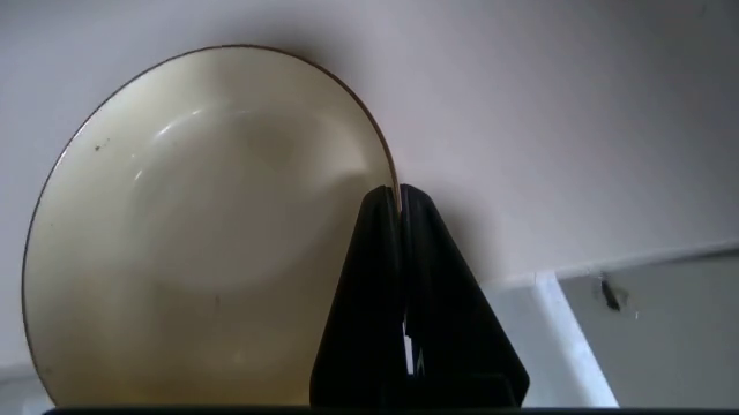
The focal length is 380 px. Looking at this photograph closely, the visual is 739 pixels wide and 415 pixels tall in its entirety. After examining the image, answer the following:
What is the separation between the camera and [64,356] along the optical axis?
14.8 centimetres

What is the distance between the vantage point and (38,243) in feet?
0.511

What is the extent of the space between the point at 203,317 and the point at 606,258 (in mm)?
177

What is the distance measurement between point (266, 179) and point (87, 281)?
89 mm

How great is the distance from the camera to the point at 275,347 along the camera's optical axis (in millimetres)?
166

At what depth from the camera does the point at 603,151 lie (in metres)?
0.162

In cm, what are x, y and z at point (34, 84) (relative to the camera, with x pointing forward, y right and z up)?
(23.4, -20.9, 7.7)

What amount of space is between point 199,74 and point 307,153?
0.060m

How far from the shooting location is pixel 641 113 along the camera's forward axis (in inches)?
6.45

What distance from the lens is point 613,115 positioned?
0.165 m

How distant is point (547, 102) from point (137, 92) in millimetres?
186

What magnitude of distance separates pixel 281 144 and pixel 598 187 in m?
0.140

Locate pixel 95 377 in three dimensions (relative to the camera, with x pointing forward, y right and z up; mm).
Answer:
(151, -109, -68)

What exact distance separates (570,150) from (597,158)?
0.011 meters

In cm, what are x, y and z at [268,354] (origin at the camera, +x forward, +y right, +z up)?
(16.5, -4.4, -6.4)

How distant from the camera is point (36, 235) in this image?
6.12 inches

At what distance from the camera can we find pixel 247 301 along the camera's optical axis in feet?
0.569

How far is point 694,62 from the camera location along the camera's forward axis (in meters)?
0.167
